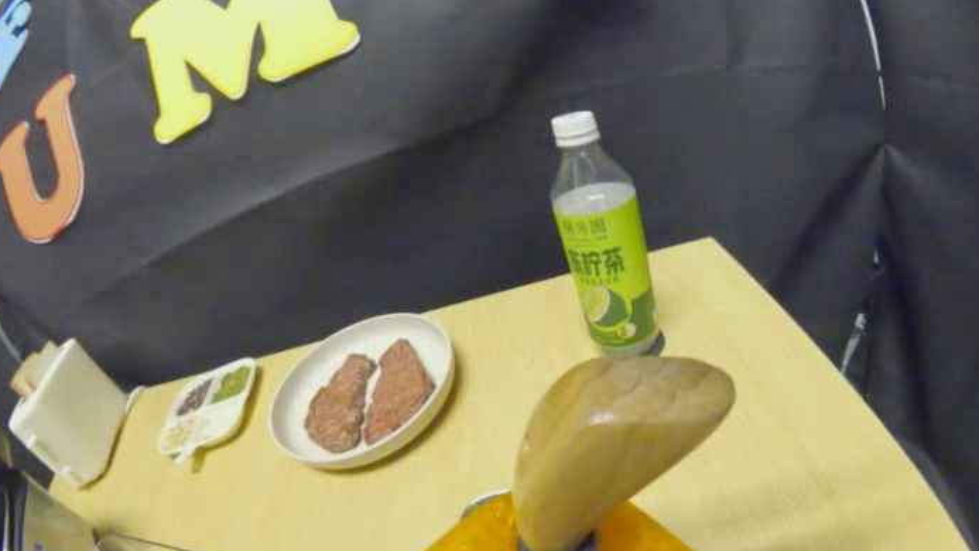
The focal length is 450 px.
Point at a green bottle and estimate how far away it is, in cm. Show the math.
Location: (592, 187)
Edges: (562, 242), (641, 227)
Apparent size = sqrt((641 - 562)^2 + (242 - 227)^2) = 80 px
Actual size: about 5.7 cm
Depth = focal length * actual size / apparent size = 450 * 5.7 / 80 = 32.1 cm
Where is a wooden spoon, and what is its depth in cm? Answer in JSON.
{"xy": [630, 410], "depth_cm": 7.8}
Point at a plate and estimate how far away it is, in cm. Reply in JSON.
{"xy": [366, 335], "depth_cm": 47.0}
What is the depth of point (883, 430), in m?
0.233
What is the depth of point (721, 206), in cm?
62.2
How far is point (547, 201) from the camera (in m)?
0.613
